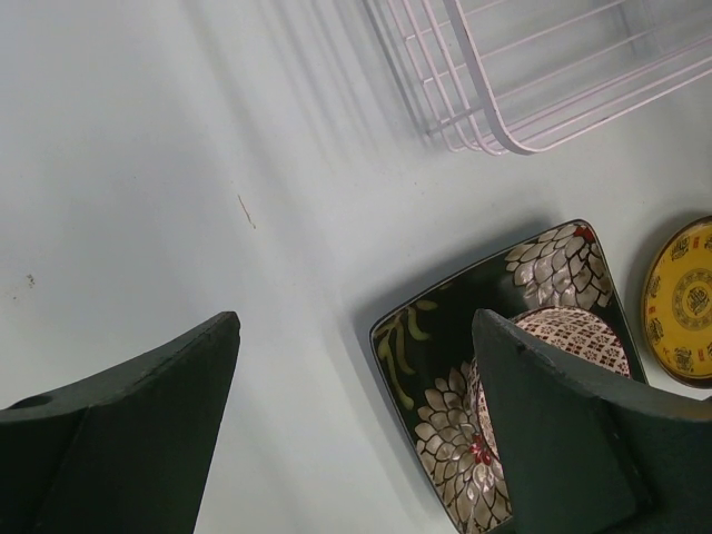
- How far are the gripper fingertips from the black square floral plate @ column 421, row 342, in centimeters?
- about 17.8 cm
